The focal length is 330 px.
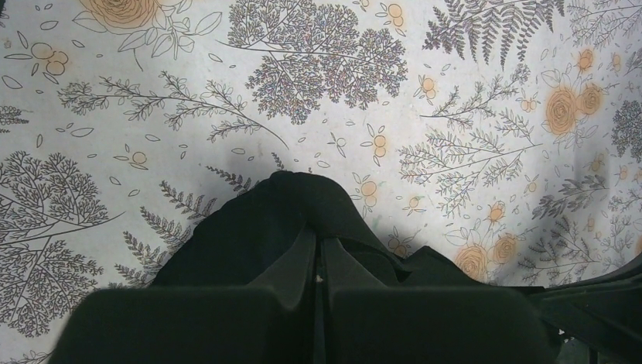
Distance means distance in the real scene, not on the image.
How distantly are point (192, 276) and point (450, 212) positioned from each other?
206mm

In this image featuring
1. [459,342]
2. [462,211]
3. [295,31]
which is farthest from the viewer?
[462,211]

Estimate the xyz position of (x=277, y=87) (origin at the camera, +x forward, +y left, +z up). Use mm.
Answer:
(222, 29, 63)

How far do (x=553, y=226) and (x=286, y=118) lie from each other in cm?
28.7

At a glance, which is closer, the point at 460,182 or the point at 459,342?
the point at 459,342

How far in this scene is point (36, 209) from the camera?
0.186 meters

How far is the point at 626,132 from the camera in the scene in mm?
345

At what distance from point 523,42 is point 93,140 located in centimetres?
33.6

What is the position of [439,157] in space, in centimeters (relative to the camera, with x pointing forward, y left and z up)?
(27.1, -9.7, 2.0)

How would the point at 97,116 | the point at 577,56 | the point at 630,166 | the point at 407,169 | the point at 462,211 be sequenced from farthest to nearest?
the point at 630,166 → the point at 577,56 → the point at 462,211 → the point at 407,169 → the point at 97,116

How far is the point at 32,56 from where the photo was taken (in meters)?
0.178

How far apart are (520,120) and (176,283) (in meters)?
0.307

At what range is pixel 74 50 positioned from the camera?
0.184 meters

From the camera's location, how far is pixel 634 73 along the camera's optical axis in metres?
0.338

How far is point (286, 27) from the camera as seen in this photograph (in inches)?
8.64

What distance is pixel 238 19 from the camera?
20.9cm

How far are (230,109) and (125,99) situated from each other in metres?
0.060

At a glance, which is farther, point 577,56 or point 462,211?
point 577,56

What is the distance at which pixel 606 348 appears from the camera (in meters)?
0.249

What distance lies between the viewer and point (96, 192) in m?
0.195

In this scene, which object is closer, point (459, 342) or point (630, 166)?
point (459, 342)

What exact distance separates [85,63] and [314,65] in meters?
0.135

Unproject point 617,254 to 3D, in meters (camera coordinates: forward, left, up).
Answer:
(0.364, -0.333, -0.081)
